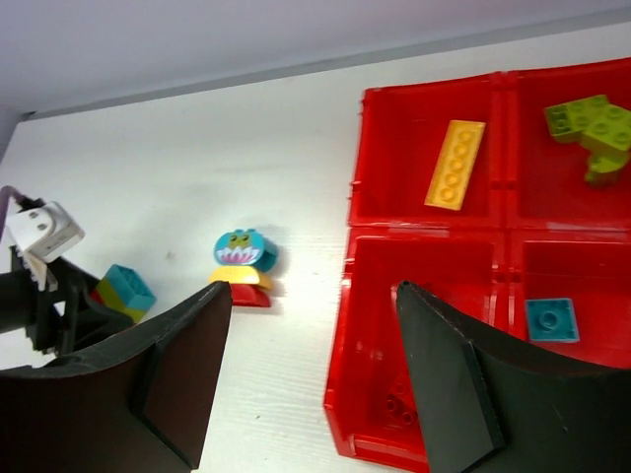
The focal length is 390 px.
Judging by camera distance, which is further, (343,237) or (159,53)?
(159,53)

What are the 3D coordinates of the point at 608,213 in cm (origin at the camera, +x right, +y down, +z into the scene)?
(24.6, -1.8, 31.8)

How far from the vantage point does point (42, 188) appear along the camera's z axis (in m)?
0.653

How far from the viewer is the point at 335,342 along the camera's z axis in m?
0.297

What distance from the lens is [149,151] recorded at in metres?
0.578

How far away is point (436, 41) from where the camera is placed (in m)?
0.465

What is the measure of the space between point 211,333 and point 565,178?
0.344m

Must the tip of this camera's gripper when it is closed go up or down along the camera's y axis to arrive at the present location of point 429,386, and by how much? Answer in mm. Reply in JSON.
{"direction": "down", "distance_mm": 21}

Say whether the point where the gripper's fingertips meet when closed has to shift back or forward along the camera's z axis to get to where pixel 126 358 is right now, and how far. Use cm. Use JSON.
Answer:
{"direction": "back", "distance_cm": 7.4}

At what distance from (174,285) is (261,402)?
0.183 meters

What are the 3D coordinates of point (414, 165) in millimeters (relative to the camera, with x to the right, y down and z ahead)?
(106, -73, 402)

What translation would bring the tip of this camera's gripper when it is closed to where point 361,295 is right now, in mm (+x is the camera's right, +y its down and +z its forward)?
(41, 29, 175)

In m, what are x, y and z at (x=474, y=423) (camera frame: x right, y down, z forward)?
(0.032, 0.038, 0.077)

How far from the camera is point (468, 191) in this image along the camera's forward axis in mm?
371

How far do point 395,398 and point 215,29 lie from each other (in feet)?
1.612

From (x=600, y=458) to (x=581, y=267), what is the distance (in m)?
0.289

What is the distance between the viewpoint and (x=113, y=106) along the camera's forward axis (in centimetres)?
66.1

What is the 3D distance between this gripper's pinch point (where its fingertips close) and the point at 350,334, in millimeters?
168

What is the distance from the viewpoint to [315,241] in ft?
1.379

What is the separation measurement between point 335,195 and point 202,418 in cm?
33.5

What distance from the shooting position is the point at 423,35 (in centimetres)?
46.4

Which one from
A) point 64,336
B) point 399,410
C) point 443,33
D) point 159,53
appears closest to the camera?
point 399,410

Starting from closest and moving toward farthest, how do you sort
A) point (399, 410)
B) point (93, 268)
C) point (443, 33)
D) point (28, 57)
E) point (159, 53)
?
point (399, 410), point (443, 33), point (93, 268), point (159, 53), point (28, 57)

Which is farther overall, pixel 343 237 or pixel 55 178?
pixel 55 178

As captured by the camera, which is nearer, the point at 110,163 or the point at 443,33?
the point at 443,33

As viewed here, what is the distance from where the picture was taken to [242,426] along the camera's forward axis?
38.0 centimetres

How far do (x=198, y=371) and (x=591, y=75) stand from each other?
389 mm
